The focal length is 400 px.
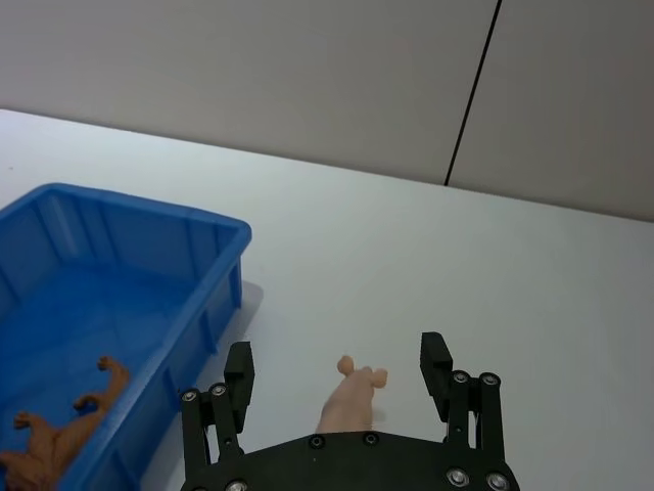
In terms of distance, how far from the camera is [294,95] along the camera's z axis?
494mm

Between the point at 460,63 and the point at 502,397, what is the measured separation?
33.8 centimetres

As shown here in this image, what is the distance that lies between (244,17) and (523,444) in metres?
0.48

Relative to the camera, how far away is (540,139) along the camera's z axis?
0.46m

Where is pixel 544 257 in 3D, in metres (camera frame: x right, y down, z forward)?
(0.228, 0.012, 0.417)

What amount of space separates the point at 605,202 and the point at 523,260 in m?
0.17

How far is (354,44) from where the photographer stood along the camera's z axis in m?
0.44

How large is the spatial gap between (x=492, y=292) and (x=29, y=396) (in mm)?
367

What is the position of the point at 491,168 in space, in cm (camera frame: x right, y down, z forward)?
(20.4, -9.6, 49.4)

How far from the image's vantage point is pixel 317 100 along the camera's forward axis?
1.616 feet

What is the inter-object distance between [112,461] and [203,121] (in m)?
0.45

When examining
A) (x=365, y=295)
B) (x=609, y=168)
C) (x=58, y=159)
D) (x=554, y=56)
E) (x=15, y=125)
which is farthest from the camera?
(x=15, y=125)

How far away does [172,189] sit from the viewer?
461mm

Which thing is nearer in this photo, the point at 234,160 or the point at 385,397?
the point at 385,397

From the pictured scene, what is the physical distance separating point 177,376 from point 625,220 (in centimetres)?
52.6

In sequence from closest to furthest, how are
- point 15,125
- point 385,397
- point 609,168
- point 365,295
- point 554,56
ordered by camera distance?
point 385,397 → point 365,295 → point 554,56 → point 609,168 → point 15,125

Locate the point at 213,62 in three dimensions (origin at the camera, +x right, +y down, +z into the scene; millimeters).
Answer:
(-138, -224, 490)

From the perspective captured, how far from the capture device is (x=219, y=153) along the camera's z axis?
0.53m

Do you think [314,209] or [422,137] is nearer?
[314,209]

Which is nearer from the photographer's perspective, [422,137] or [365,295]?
[365,295]

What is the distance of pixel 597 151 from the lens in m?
0.45

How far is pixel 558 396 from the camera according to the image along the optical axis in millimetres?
290

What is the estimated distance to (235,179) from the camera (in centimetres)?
48.9
